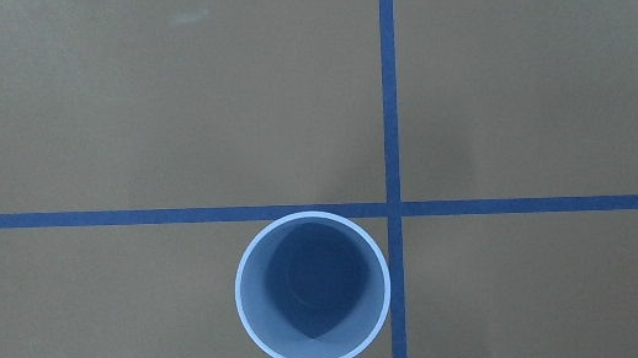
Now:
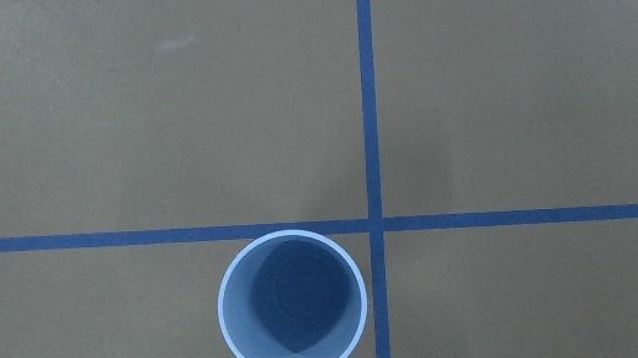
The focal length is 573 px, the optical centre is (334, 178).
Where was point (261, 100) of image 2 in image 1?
[278, 78]
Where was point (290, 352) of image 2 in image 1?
[306, 338]
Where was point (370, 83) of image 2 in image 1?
[391, 62]
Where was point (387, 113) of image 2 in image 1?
[408, 94]
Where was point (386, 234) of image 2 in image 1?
[404, 219]
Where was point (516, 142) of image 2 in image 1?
[541, 126]
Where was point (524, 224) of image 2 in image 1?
[547, 211]
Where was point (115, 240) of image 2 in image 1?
[124, 219]
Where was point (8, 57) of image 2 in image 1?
[15, 27]
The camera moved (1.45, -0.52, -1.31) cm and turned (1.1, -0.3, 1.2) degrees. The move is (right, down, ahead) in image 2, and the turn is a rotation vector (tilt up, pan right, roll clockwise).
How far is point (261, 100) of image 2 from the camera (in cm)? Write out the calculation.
Match in image 1: (278, 78)
Lens distortion: small
Corrected for the turn = (278, 78) rotated by (-1.1, 0.3, -1.2) degrees = (279, 91)
Parallax in x = 279 - 261 = 18 px
Pixels from centre = 279 - 334 = -55 px
Depth = (focal length * move right - pixels from centre * move ahead) / parallax = (573 * 1.45 - (-55) * (-1.31)) / 18 = (830.85 - 72.05) / 18 = 758.8 / 18 = 42.2 cm
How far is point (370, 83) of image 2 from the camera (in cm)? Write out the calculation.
Match in image 1: (391, 62)
Lens distortion: small
Corrected for the turn = (391, 62) rotated by (-1.1, 0.3, -1.2) degrees = (391, 72)
Parallax in x = 391 - 370 = 21 px
Pixels from centre = 391 - 334 = 57 px
Depth = (focal length * move right - pixels from centre * move ahead) / parallax = (573 * 1.45 - 57 * (-1.31)) / 21 = (830.85 - (-74.67)) / 21 = 905.52 / 21 = 43.1 cm
